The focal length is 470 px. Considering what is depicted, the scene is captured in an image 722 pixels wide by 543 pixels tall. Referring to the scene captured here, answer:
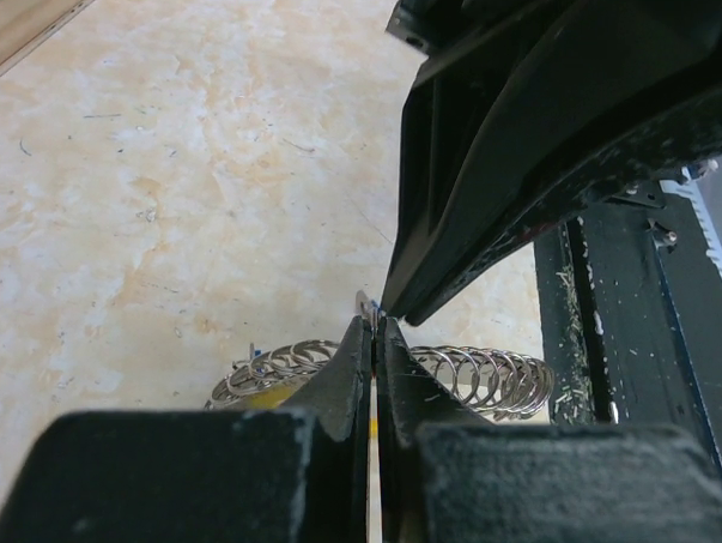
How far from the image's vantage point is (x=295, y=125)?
37.4cm

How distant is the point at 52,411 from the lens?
0.23 meters

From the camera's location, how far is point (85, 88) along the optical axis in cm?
35.4

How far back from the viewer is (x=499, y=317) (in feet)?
1.00

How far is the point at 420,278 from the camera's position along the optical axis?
146 millimetres

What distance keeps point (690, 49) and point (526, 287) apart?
25.8cm

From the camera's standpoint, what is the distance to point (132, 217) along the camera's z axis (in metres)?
0.30

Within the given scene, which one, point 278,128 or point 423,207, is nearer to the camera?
point 423,207

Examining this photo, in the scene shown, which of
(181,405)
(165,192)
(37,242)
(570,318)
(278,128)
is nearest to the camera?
(181,405)

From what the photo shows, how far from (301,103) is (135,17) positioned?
0.17 m

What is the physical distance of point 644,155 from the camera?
0.337 ft

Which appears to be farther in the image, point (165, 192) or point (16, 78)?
point (16, 78)

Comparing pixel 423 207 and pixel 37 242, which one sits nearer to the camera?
pixel 423 207

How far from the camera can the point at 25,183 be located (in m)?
0.30

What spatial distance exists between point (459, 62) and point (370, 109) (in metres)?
0.29

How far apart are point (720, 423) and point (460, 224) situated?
0.27 metres

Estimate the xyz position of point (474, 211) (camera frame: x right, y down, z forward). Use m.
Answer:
(0.031, -0.016, 0.125)

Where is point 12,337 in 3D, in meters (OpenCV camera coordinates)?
(-0.179, 0.034, 0.243)

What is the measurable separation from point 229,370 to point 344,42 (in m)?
0.35

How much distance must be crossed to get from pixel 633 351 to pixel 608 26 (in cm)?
28.2

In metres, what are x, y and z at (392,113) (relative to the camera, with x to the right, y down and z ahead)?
(0.027, -0.138, 0.406)

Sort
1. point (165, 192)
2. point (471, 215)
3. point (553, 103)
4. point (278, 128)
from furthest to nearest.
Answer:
point (278, 128) > point (165, 192) > point (471, 215) > point (553, 103)

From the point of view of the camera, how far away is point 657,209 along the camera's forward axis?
1.268 feet
